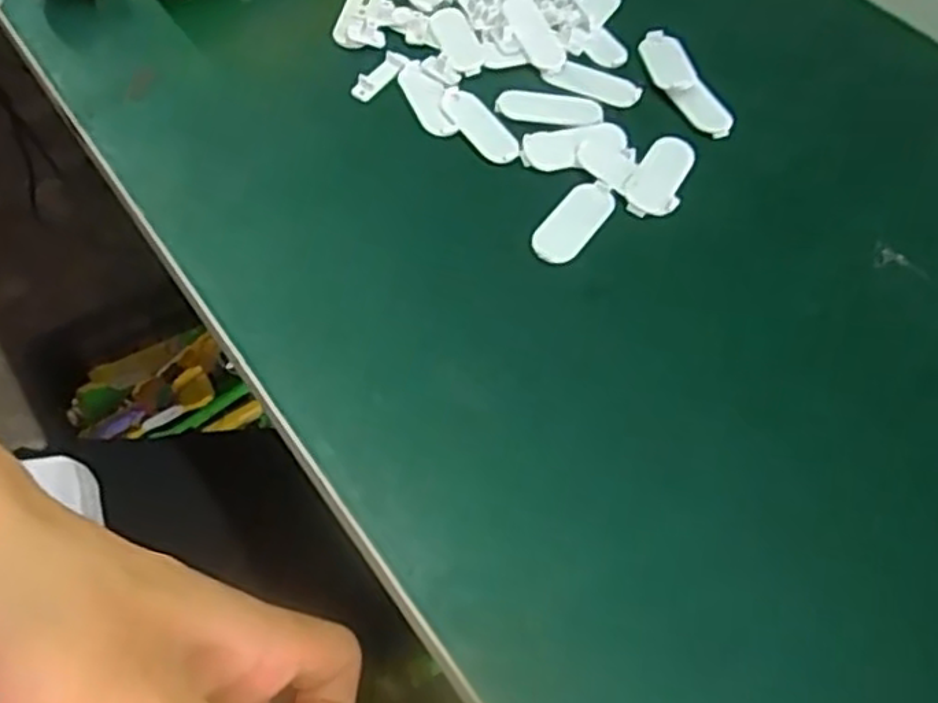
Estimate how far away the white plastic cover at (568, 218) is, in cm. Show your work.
Opposite edges: (605, 186), (541, 260)
True span ≈ 4.2 cm
Span in pixels = sqrt((605 - 541)^2 + (260 - 186)^2) = 98 px
Focal length ≈ 840 px
Distance from the camera = focal length * true span / span in pixels = 840 * 4.2 / 98 = 36.0 cm
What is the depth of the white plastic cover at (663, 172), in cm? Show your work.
Opposite edges: (674, 137), (643, 215)
True span ≈ 3.8 cm
Span in pixels = sqrt((674 - 643)^2 + (215 - 137)^2) = 84 px
Distance from the camera = focal length * true span / span in pixels = 840 * 3.8 / 84 = 38.0 cm
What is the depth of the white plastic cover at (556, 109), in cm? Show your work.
Opposite edges: (495, 103), (603, 115)
True span ≈ 5.1 cm
Span in pixels = sqrt((603 - 495)^2 + (115 - 103)^2) = 109 px
Distance from the camera = focal length * true span / span in pixels = 840 * 5.1 / 109 = 39.3 cm
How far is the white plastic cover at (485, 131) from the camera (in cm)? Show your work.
Opposite edges: (446, 90), (513, 161)
True span ≈ 4.5 cm
Span in pixels = sqrt((513 - 446)^2 + (161 - 90)^2) = 98 px
Distance from the camera = focal length * true span / span in pixels = 840 * 4.5 / 98 = 38.6 cm
